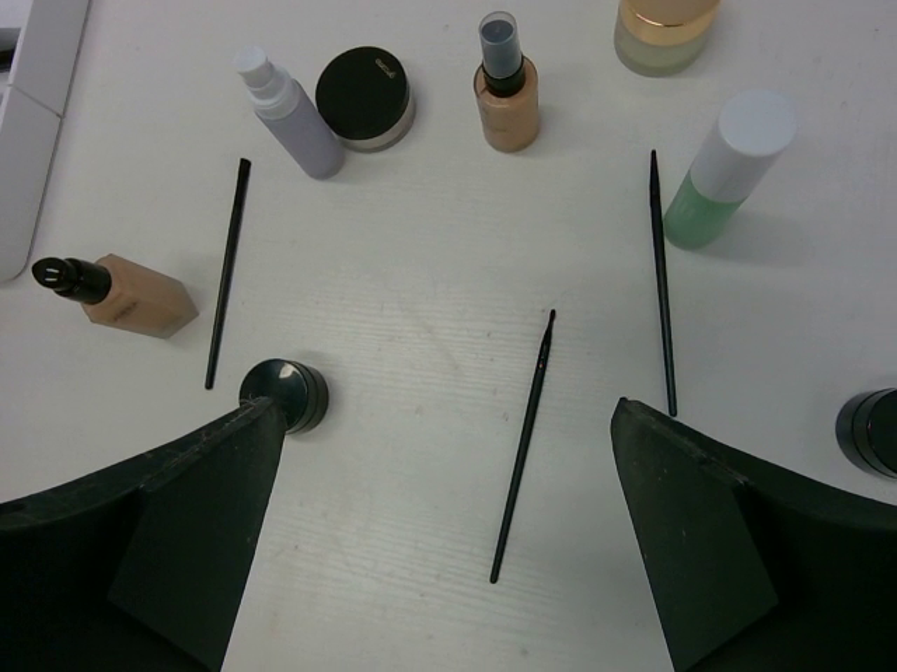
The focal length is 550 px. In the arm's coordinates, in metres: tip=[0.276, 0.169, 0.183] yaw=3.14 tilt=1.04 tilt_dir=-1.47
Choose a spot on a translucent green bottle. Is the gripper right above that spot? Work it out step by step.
Translucent green bottle: at (754, 126)
Going straight down, the gripper lands at: (504, 421)
Gap right in the image ≈ 0.112 m
Gap up in the image ≈ 0.112 m
Image right, in the arm's axes = (cos(yaw), sin(yaw)) = (cos(3.14), sin(3.14)) = (-1.000, 0.002)
Image up, in the arm's axes = (-sin(yaw), cos(yaw)) = (-0.002, -1.000)
Move = gap right × image right + gap up × image up = 0.112 × (-1.000, 0.002) + 0.112 × (-0.002, -1.000) = (-0.112, -0.112) m
Target = tip + move = (0.276, 0.169) + (-0.112, -0.112) = (0.164, 0.057) m
Distance to move = √((-0.112)² + (-0.112)²) = 0.158 m
Lined up (within 0.02 m)? 0.158 ≥ 0.02, so no
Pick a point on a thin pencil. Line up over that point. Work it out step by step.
Thin pencil: at (547, 339)
Going straight down, the gripper lands at: (504, 421)
Gap right in the image ≈ 0.027 m
Gap up in the image ≈ 0.048 m
Image right, in the arm's axes = (cos(yaw), sin(yaw)) = (cos(3.14), sin(3.14)) = (-1.000, 0.002)
Image up, in the arm's axes = (-sin(yaw), cos(yaw)) = (-0.002, -1.000)
Move = gap right × image right + gap up × image up = 0.027 × (-1.000, 0.002) + 0.048 × (-0.002, -1.000) = (-0.027, -0.048) m
Target = tip + move = (0.276, 0.169) + (-0.027, -0.048) = (0.249, 0.121) m
Distance to move = √((-0.027)² + (-0.048)²) = 0.055 m
Lined up already (within 0.02 m)? 0.055 ≥ 0.02, so no
